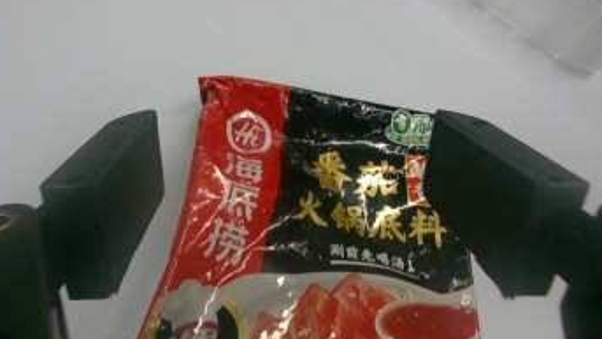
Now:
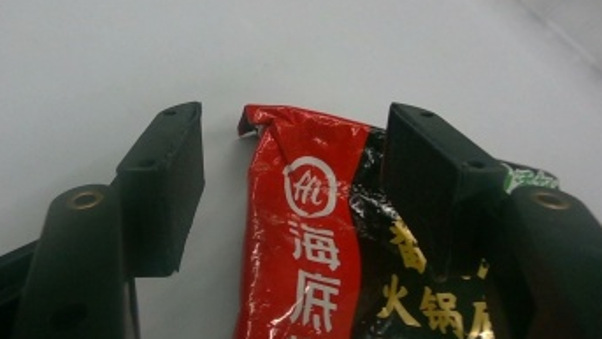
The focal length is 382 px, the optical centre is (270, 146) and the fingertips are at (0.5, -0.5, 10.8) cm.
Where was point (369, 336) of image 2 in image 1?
[285, 229]
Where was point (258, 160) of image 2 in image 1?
[206, 113]
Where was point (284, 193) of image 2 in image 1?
[226, 136]
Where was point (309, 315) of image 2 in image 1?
[233, 207]
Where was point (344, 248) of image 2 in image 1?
[268, 170]
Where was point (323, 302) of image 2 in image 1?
[245, 201]
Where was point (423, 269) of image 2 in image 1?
[339, 190]
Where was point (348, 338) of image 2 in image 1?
[265, 227]
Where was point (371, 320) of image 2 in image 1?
[287, 219]
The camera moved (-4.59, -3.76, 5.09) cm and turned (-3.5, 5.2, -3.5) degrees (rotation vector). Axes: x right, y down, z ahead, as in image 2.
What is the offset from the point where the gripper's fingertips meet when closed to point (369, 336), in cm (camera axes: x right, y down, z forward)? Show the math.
In image 1: (285, 229)
Lens distortion: small
With the camera's turn undone = (285, 229) rotated by (3.5, -5.2, 3.5) degrees = (246, 205)
Shift in y = 205 - 336 = -131 px
Pixels from centre = 205 - 146 = 59 px
Depth = (focal length · move down - pixels from centre · move ahead) / shift = (382 · (-3.76) - 59 · 5.09) / (-131) = (-1436.32 - 300.31) / (-131) = -1736.63 / (-131) = 13.3 cm
Right of the camera = (x - centre x) · depth / focal length = (369 - 270) · 13.3 / 382 = 3.4 cm
Down from the camera = (y - centre y) · depth / focal length = (336 - 146) · 13.3 / 382 = 6.6 cm
Offset = (right, down, depth) - fingertips = (3.4, 6.6, 13.3) - (0.5, -0.5, 10.8) = (2.9, 7.1, 2.5) cm
Between the fingers? no
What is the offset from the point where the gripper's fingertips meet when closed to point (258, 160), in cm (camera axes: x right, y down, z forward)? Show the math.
In image 1: (206, 113)
Lens distortion: small
With the camera's turn undone = (206, 113) rotated by (3.5, -5.2, 3.5) degrees = (172, 83)
Shift in x = 172 - 258 = -86 px
Pixels from centre = 172 - 270 = -98 px
Depth = (focal length · move right - pixels from centre · move ahead) / shift = (382 · (-4.59) - (-98) · 5.09) / (-86) = (-1753.38 - (-498.82)) / (-86) = -1254.56 / (-86) = 14.6 cm
Right of the camera = (x - centre x) · depth / focal length = (258 - 270) · 14.6 / 382 = -0.5 cm
Down from the camera = (y - centre y) · depth / focal length = (160 - 146) · 14.6 / 382 = 0.5 cm
Offset = (right, down, depth) - fingertips = (-0.5, 0.5, 14.6) - (0.5, -0.5, 10.8) = (-1.0, 1.0, 3.8) cm
Between the fingers? no
